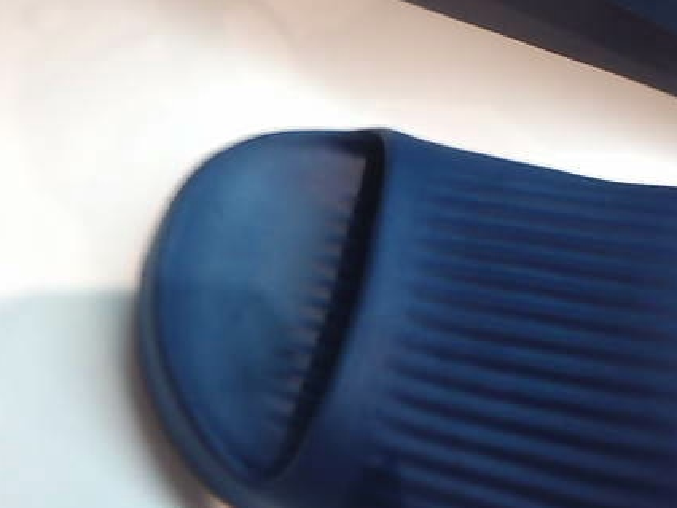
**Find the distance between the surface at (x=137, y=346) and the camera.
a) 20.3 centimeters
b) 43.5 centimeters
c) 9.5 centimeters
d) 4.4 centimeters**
a)

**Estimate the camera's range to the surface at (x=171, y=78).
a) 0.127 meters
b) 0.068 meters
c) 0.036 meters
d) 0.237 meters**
d)

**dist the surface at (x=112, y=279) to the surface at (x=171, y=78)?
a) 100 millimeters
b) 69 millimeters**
b)

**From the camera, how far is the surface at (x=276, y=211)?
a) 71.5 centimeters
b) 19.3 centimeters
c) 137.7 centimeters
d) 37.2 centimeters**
b)

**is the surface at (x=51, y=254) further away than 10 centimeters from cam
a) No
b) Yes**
b)

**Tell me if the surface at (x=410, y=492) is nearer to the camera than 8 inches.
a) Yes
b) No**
a)

